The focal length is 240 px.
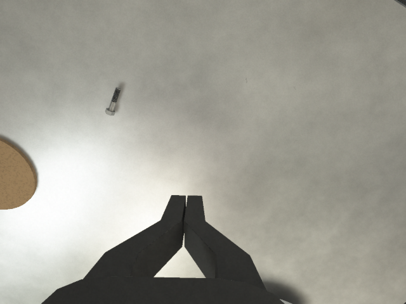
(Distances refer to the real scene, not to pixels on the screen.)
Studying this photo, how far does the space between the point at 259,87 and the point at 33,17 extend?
0.20 metres

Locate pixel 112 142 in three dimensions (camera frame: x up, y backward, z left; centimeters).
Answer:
(1.0, -24.7, 9.2)

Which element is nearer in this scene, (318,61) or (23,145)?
(318,61)

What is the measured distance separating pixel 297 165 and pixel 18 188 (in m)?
0.30

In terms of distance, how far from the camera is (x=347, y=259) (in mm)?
319

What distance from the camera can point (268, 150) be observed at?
253mm

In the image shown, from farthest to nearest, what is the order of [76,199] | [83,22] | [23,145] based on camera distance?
1. [76,199]
2. [23,145]
3. [83,22]

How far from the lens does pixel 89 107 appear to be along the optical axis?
9.12 inches

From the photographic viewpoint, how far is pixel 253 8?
0.656 ft

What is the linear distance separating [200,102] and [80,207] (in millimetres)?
184

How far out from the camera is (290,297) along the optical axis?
13.75 inches

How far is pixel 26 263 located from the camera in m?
0.31

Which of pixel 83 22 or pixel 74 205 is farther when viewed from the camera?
pixel 74 205

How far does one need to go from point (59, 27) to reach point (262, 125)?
0.20m

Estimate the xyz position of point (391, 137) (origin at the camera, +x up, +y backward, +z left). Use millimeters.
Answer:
(15, -249, -194)

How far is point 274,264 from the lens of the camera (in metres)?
0.32

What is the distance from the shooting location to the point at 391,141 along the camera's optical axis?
25.1 cm
